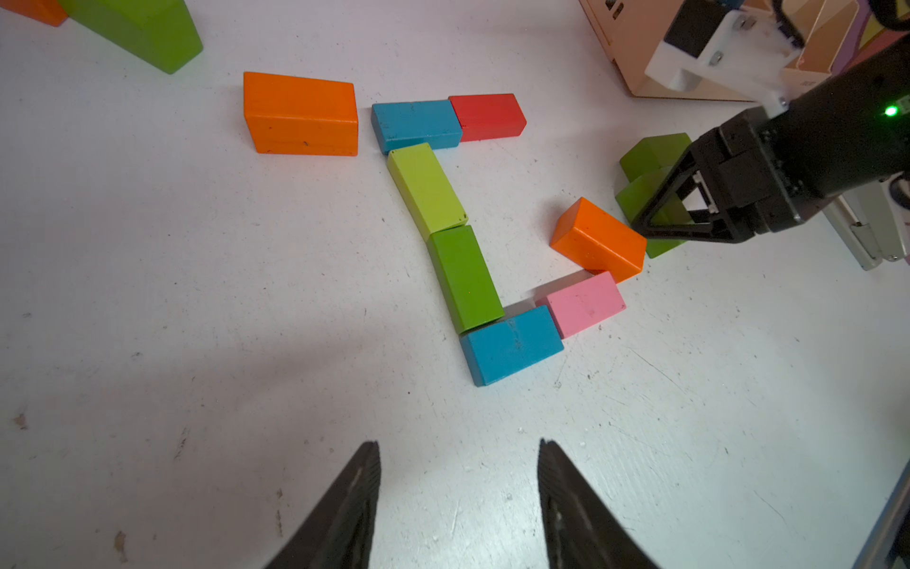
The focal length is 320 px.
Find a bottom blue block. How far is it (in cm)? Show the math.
Location: (513, 344)
Edge pixels: (468, 363), (556, 327)
Size in pixels = √((556 - 468)² + (363 - 327)²) = 95 px
True size ≈ 6.1 cm
Distance from the camera = focal length × true size / size in pixels = 320 × 6.1 / 95 = 20.5 cm
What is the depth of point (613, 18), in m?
0.34
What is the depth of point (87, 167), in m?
0.17
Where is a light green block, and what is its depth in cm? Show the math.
Location: (425, 190)
Edge pixels: (404, 147), (446, 229)
Size in pixels = √((446 - 404)² + (229 - 147)²) = 92 px
True size ≈ 6.0 cm
Distance from the camera = focal length × true size / size in pixels = 320 × 6.0 / 92 = 20.9 cm
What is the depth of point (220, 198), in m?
0.18
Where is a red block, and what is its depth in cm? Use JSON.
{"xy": [486, 117], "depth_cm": 24.4}
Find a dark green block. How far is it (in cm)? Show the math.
Location: (465, 278)
Edge pixels: (448, 229), (481, 326)
Size in pixels = √((481 - 448)² + (326 - 229)²) = 102 px
True size ≈ 6.0 cm
Distance from the camera = focal length × true size / size in pixels = 320 × 6.0 / 102 = 18.8 cm
